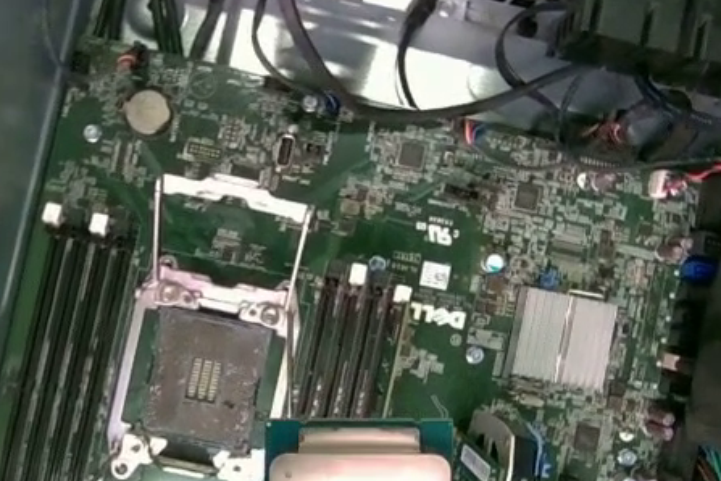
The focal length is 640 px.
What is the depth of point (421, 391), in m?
0.299
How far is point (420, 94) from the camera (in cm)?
31.4
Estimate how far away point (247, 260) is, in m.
0.296
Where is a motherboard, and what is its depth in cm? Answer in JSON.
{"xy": [250, 257], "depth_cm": 29.6}
